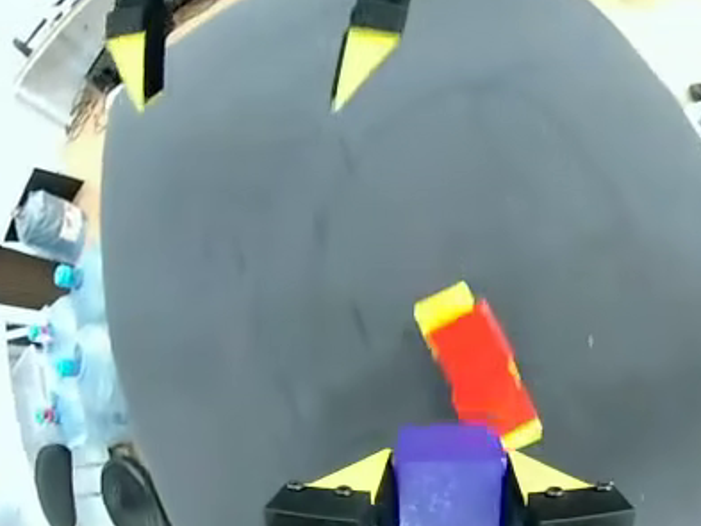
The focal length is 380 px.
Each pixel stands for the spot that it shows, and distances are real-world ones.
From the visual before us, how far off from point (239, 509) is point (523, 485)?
0.321 meters

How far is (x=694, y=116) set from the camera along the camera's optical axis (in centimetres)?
61.2

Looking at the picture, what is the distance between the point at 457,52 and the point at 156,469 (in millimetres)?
541

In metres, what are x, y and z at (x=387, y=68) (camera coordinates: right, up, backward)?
(0.027, 0.203, -0.355)

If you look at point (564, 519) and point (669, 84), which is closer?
point (564, 519)

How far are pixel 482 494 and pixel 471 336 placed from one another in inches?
3.30

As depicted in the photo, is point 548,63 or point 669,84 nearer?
point 548,63

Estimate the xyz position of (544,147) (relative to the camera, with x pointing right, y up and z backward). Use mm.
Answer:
(162, 107, -286)

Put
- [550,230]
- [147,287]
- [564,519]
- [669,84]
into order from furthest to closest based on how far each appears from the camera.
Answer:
[669,84], [147,287], [550,230], [564,519]

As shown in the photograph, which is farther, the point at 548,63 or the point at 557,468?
the point at 548,63

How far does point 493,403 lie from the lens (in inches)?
5.80

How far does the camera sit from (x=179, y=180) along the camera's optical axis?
403mm

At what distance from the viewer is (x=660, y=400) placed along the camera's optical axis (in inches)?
8.09

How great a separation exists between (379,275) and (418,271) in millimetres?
32

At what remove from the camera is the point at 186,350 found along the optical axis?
0.345m

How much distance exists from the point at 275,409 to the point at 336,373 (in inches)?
2.58

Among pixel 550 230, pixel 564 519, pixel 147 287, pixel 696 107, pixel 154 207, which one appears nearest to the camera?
pixel 564 519

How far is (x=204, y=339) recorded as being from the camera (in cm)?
34.0

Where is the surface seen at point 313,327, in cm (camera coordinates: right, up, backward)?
(-3.2, -5.2, -30.8)

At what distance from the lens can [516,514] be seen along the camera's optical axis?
0.067 m

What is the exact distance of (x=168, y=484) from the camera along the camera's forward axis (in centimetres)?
32.1

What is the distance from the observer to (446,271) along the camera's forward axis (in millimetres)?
285

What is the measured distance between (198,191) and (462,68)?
0.299 m
